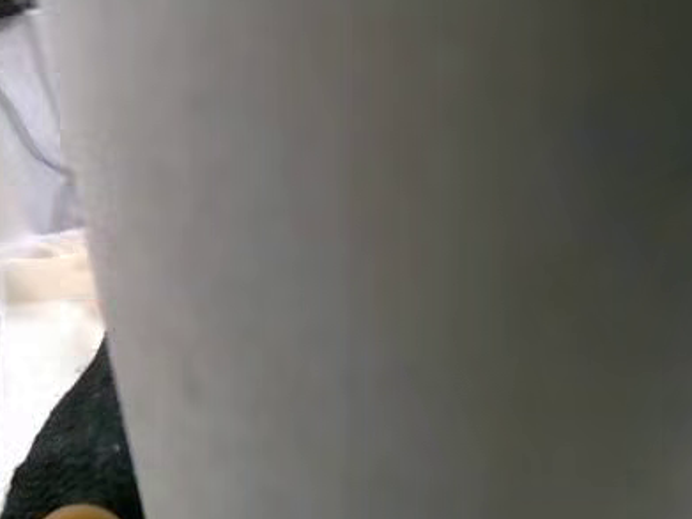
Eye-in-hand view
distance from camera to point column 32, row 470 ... 0.070 meters
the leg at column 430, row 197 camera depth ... 0.047 meters
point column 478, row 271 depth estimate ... 0.049 meters
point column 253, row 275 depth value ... 0.053 meters
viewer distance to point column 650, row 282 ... 0.050 meters
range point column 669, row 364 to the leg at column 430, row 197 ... 0.022 meters
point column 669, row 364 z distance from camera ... 0.054 meters
